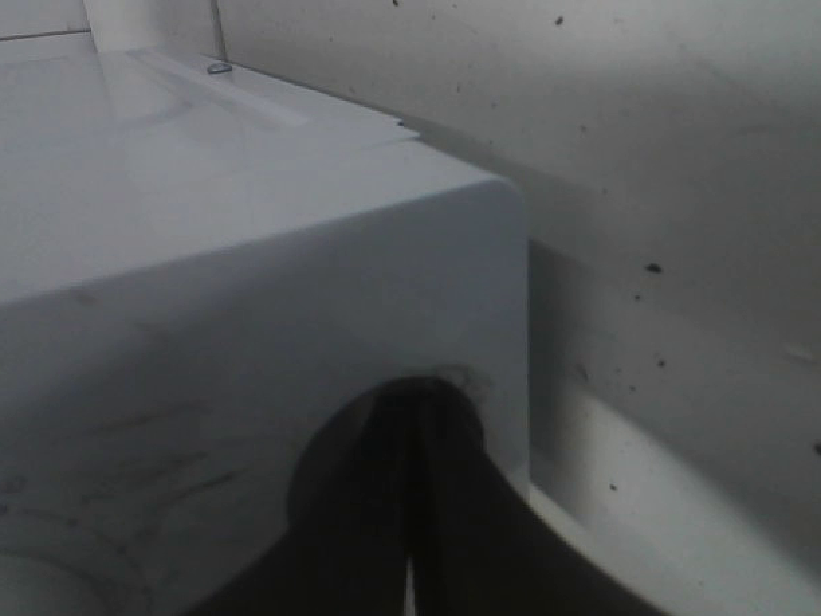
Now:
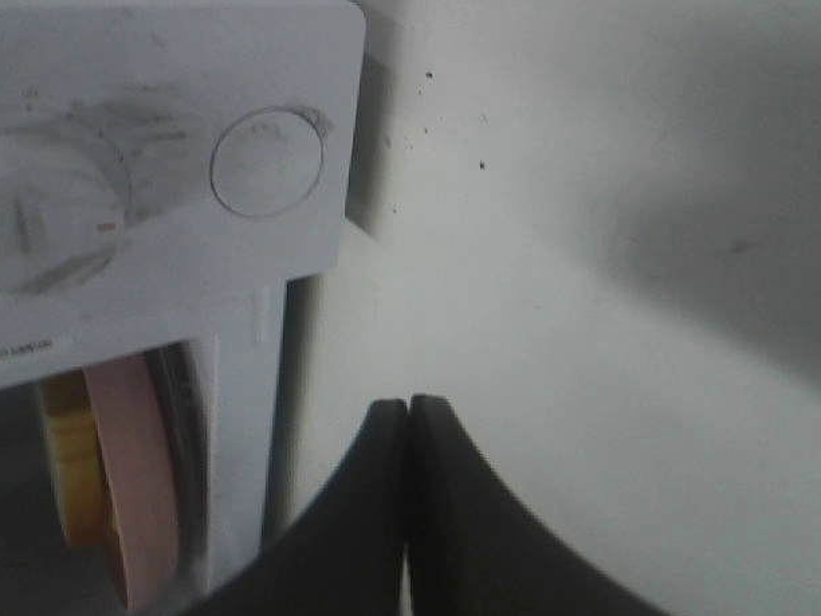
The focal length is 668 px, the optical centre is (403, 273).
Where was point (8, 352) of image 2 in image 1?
out of view
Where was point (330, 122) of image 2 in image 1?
[488, 378]
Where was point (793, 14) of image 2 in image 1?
out of view
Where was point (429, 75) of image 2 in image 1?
[655, 269]
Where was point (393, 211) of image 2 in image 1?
[614, 488]
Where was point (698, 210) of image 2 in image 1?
out of view
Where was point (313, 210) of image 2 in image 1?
hidden
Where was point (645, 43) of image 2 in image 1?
out of view
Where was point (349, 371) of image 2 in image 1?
out of view
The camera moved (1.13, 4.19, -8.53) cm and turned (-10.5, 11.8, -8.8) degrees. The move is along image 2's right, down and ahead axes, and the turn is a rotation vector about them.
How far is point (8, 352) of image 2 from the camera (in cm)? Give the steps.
Match in image 1: out of view, so can't triangulate
Estimated depth: about 18.3 cm
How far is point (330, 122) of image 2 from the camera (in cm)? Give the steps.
Match in image 1: (488, 378)
Lens distortion: small
With the camera's turn undone = (488, 378) rotated by (10.5, -11.8, 8.8) degrees = (342, 256)
Shift in y = 256 - 122 = 134 px
Pixels from centre = 256 - 273 = -17 px
Depth = (focal length * move down - pixels from centre * move ahead) / shift = (668 * 4.19 - (-17) * (-8.53)) / 134 = (2798.92 - 145.01) / 134 = 2653.91 / 134 = 19.8 cm
